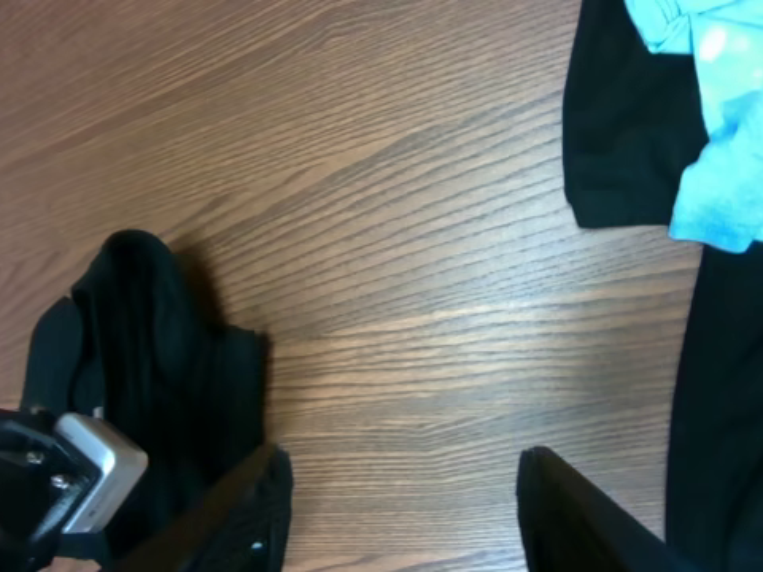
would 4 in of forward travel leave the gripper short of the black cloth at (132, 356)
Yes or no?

yes

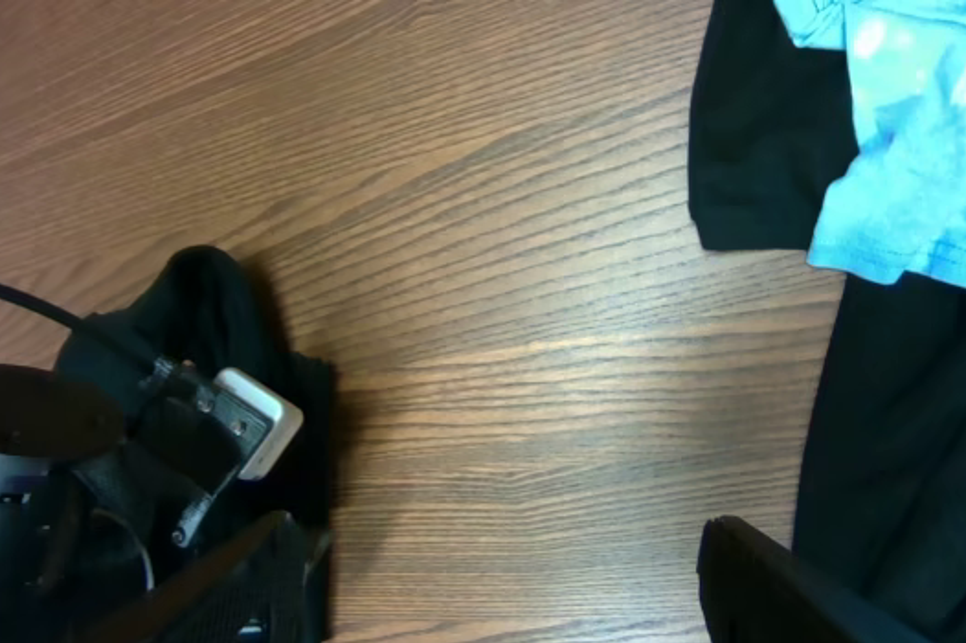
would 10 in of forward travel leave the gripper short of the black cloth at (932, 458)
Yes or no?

no

